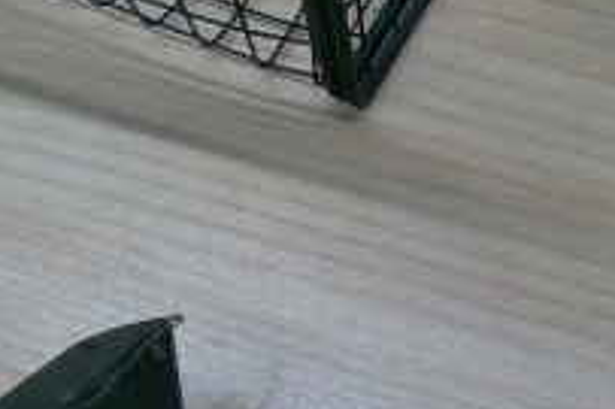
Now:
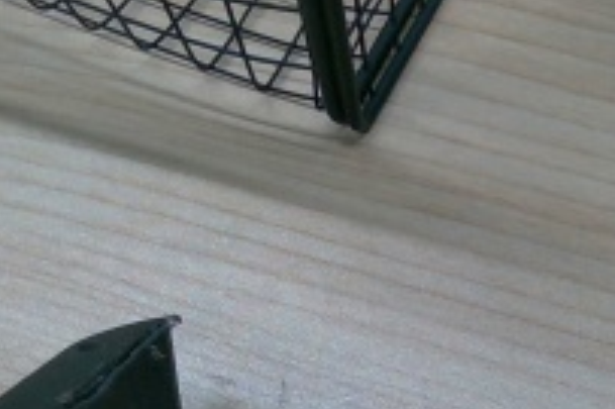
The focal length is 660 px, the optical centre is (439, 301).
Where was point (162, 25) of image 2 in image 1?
[168, 2]
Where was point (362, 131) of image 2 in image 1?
[359, 107]
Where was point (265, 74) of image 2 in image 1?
[266, 51]
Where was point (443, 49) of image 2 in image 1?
[442, 30]
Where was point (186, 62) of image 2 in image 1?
[191, 40]
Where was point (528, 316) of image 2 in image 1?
[517, 285]
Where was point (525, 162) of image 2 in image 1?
[518, 138]
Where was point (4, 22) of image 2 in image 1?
[15, 0]
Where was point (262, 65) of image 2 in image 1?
[263, 42]
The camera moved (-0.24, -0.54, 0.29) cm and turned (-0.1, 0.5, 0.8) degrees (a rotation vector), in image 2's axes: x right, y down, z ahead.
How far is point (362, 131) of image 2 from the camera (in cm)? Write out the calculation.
In image 1: (359, 107)
Lens distortion: small
Corrected for the turn = (359, 107) rotated by (0.1, -0.5, -0.8) degrees = (350, 107)
Parallax in y = 107 - 131 = -24 px
Pixels from centre = 107 - 301 = -194 px
Depth = (focal length * move down - pixels from centre * move ahead) / parallax = (660 * (-0.54) - (-194) * 0.29) / (-24) = (-356.4 - (-56.26)) / (-24) = -300.14 / (-24) = 12.5 cm
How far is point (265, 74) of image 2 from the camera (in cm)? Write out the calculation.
In image 1: (266, 51)
Lens distortion: small
Corrected for the turn = (266, 51) rotated by (0.1, -0.5, -0.8) degrees = (256, 52)
Parallax in y = 52 - 74 = -22 px
Pixels from centre = 52 - 301 = -249 px
Depth = (focal length * move down - pixels from centre * move ahead) / parallax = (660 * (-0.54) - (-249) * 0.29) / (-22) = (-356.4 - (-72.21)) / (-22) = -284.19 / (-22) = 12.9 cm
